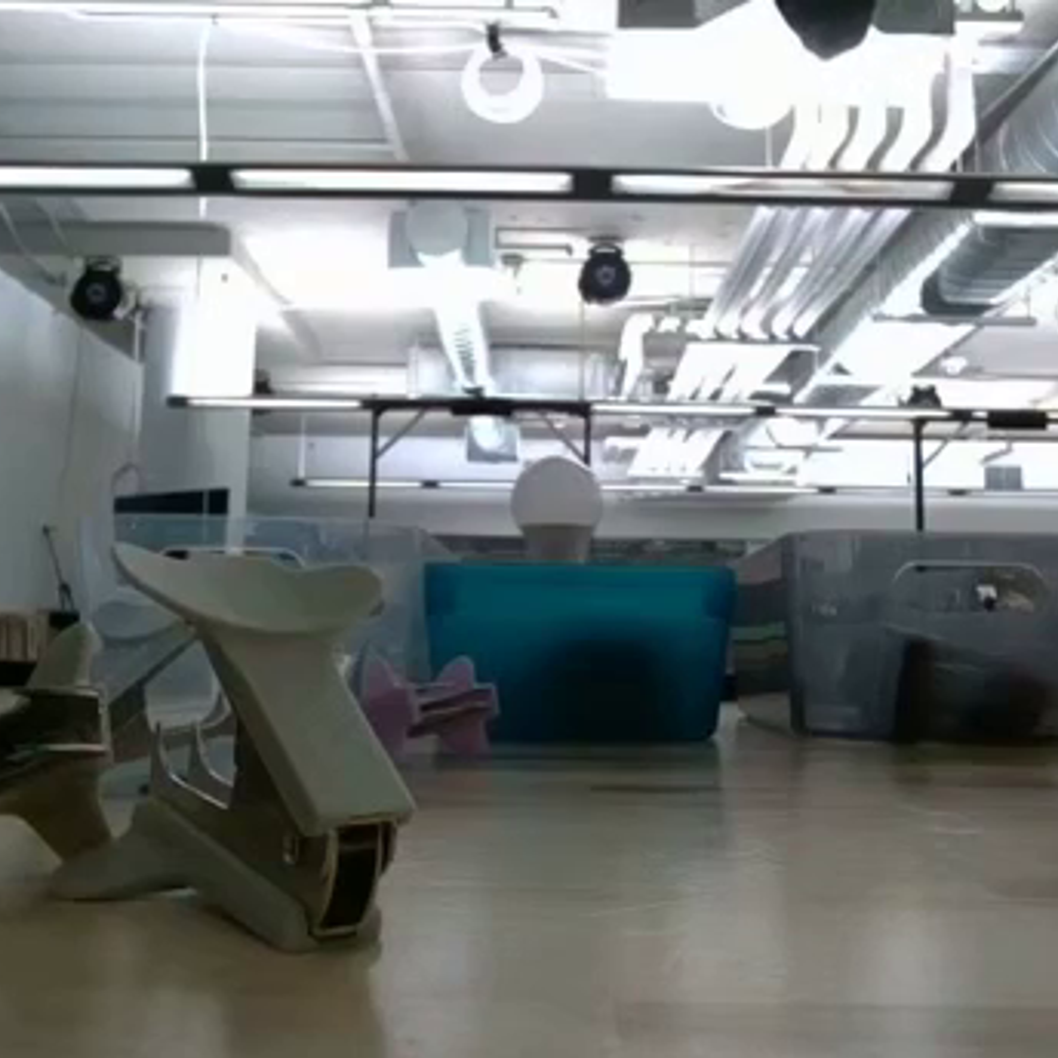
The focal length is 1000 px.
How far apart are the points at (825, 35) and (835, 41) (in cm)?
0.7
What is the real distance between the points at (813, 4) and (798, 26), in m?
0.010
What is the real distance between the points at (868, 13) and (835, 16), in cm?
1.9
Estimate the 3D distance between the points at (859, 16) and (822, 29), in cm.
1.5
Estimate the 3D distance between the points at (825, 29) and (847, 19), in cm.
0.8
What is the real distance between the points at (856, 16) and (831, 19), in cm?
1.1
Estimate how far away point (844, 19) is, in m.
0.385
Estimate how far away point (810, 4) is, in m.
0.406
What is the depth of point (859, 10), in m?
0.382
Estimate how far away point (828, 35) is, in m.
0.391
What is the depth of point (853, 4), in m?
0.378
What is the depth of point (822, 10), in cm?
37.9
